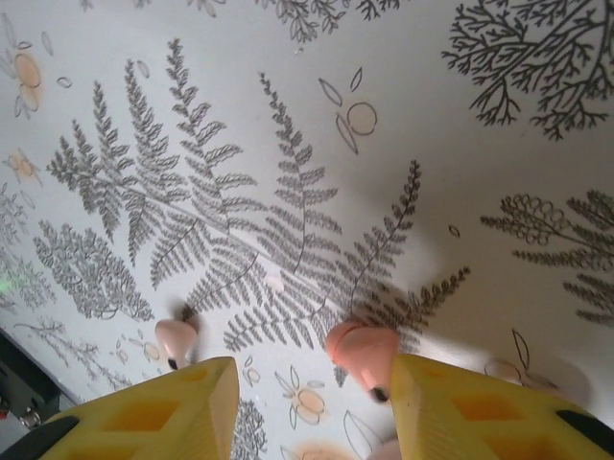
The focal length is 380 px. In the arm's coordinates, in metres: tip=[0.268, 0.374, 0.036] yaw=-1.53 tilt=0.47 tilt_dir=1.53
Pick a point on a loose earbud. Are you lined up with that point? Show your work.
Loose earbud: at (360, 350)
Where the gripper would land: (339, 335)
Gap right in the image ≈ 0.007 m
Gap up in the image ≈ 0.000 m
Image right, in the arm's axes = (cos(yaw), sin(yaw)) = (cos(-1.53), sin(-1.53)) = (0.041, -0.999)
Image up, in the arm's axes = (-sin(yaw), cos(yaw)) = (0.999, 0.041)
Move = gap right * image right + gap up * image up = 0.007 * (0.041, -0.999) + 0.000 * (0.999, 0.041) = (0.000, -0.007) m
Target = tip + move = (0.268, 0.374) + (0.000, -0.007) = (0.268, 0.367) m
Length of the move = sqrt(0.000^2 + (-0.007)^2) = 0.007 m
Lined up (within 0.02 m)? 0.007 < 0.02, so yes
